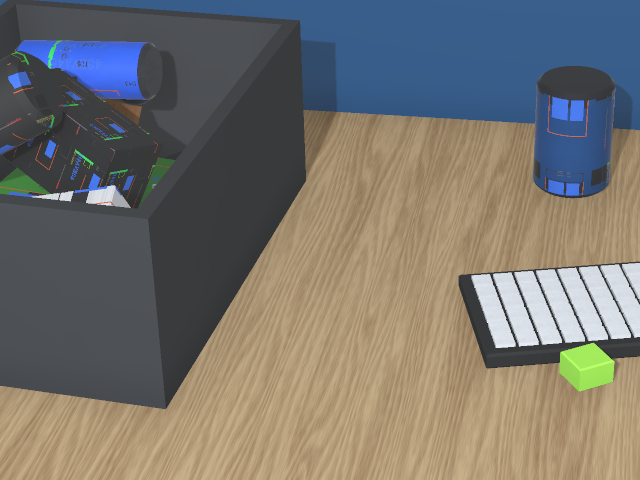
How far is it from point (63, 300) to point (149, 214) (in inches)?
4.33

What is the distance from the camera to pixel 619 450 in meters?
1.176

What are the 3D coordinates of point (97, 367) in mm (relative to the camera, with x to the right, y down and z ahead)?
(-174, 100, 1237)

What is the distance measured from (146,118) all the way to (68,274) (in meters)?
0.401

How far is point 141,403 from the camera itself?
1.243 metres

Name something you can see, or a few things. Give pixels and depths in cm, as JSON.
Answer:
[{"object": "can", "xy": [573, 131], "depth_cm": 148.5}]

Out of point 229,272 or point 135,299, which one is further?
point 229,272

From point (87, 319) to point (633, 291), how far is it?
18.29 inches

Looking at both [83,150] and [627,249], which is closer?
[83,150]

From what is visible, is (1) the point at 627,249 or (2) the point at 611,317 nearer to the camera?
(2) the point at 611,317

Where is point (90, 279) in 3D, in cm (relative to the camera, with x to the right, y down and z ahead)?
(-17.4, 3.0, 119.7)

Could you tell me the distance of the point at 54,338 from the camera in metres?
1.234

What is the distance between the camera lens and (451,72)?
5.455 feet

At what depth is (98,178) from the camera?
1332 millimetres

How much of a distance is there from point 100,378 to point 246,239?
21.9 cm

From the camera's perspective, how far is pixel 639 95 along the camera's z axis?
163.3cm

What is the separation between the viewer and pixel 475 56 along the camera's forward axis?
1648 millimetres

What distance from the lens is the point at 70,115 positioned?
134.3 cm
